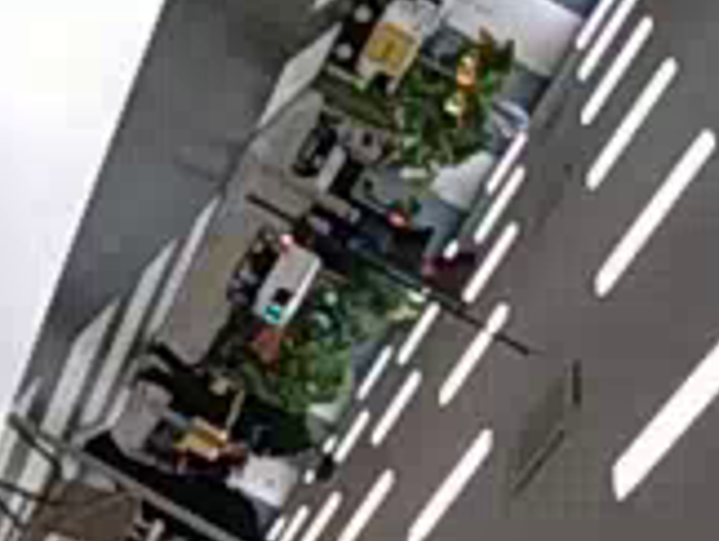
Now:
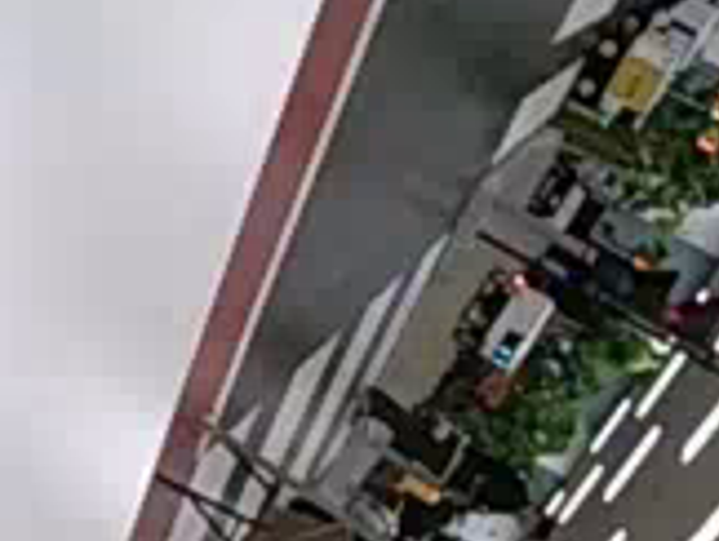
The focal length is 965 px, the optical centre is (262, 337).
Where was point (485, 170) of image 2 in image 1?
[253, 134]
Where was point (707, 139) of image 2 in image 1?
[454, 102]
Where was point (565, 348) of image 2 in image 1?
[331, 300]
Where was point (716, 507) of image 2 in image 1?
[471, 445]
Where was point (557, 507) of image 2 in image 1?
[330, 451]
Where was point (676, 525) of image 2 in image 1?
[437, 463]
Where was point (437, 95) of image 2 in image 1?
[205, 63]
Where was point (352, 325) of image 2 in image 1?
[130, 291]
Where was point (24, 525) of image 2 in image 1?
out of view
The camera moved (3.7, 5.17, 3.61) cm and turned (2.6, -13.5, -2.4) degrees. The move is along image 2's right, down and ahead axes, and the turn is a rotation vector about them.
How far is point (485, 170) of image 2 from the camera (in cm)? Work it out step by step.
Same point in image 1: (253, 134)
Lens distortion: small
Corrected for the turn = (253, 134) rotated by (-2.6, 13.5, 2.4) degrees = (491, 179)
Disparity in y = 179 - 170 = 9 px, too small to triangulate
Depth ~ 665.0 cm
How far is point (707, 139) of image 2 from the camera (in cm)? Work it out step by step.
Same point in image 1: (454, 102)
Lens distortion: small
Corrected for the turn = (454, 102) rotated by (-2.6, 13.5, 2.4) degrees = (713, 145)
Disparity in x = 713 - 707 = 6 px, too small to triangulate
Depth ~ 866.4 cm
